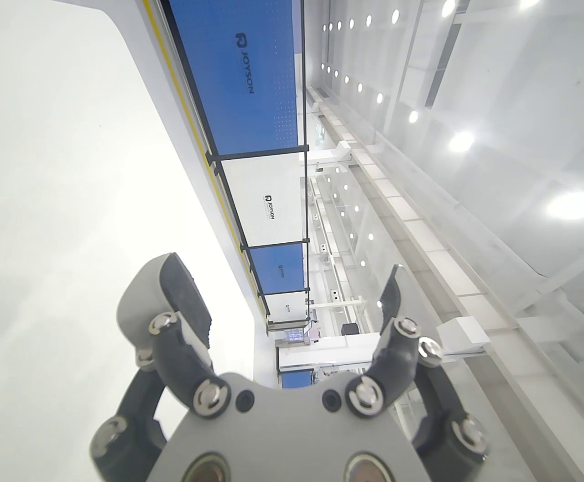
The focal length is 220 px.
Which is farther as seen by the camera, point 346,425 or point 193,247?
point 193,247

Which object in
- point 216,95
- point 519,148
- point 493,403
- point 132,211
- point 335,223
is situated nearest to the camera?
point 132,211

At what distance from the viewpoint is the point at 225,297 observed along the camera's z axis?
2.083 feet

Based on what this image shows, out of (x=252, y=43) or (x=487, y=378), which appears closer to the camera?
(x=252, y=43)

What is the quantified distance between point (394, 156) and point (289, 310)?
382.5 centimetres

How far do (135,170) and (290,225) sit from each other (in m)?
2.443

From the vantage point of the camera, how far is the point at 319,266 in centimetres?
559.3

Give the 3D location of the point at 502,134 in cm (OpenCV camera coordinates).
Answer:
(255.2, -142.4, 234.6)

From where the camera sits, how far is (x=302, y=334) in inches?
164.12

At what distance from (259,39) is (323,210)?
4985 millimetres

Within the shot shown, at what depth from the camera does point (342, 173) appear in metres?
6.042

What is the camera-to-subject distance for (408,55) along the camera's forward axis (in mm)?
3535

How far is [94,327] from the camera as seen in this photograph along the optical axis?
215 mm

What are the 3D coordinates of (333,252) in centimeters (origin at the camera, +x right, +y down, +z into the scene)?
(137.0, -5.5, 606.2)

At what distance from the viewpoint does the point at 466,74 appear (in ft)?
8.694

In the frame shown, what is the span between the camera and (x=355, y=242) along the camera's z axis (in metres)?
5.860

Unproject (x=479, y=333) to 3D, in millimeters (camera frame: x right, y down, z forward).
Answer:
(2406, 986, 2532)

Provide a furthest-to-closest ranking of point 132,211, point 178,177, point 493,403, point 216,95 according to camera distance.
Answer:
point 493,403, point 216,95, point 178,177, point 132,211

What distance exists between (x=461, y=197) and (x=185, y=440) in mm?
4016

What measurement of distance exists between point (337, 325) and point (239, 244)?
3301mm

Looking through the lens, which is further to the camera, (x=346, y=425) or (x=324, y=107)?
(x=324, y=107)

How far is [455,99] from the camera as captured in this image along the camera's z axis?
2866mm

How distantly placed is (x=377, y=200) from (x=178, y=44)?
14.943 feet
